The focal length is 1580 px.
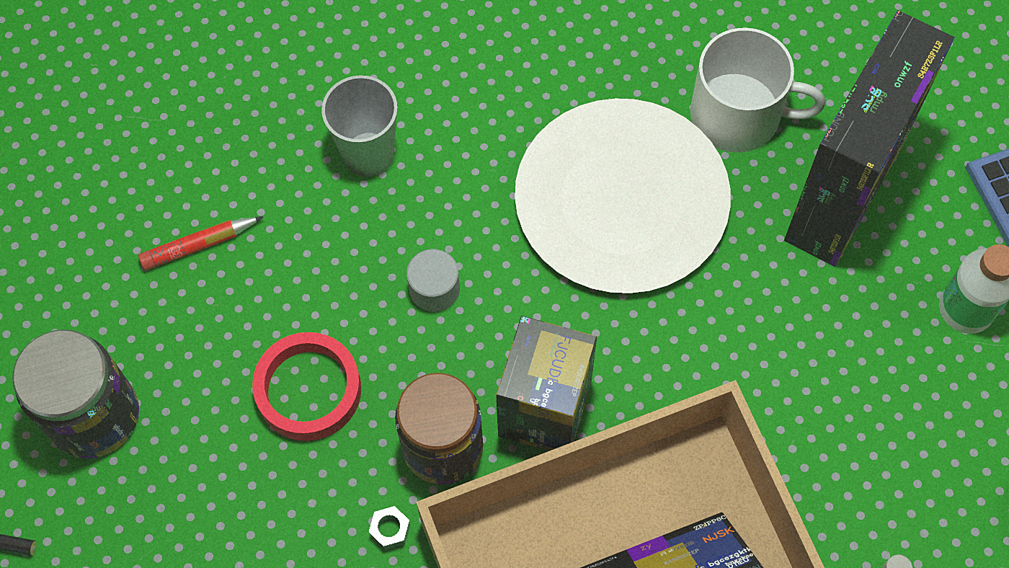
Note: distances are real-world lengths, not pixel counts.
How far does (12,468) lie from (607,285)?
574 mm

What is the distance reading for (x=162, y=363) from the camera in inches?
58.26

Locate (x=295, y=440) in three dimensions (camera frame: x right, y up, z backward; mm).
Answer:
(-193, -144, -1450)

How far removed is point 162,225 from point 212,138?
4.09 inches

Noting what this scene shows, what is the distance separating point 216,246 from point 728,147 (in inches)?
20.02

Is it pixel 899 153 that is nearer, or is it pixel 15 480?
pixel 15 480

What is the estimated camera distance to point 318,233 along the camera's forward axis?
5.018 feet

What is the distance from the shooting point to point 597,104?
1.561 metres

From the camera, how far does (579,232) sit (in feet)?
4.994

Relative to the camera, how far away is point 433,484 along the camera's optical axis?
56.39 inches

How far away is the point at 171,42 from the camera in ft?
5.292

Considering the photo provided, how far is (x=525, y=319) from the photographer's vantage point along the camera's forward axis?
4.471ft

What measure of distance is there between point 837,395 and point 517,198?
0.354 metres

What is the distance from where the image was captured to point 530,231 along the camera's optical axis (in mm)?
1510

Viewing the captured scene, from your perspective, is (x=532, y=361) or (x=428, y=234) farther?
(x=428, y=234)

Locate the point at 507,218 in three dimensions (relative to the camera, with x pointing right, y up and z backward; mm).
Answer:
(2, 64, -1533)

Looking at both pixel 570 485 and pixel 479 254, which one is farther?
pixel 479 254
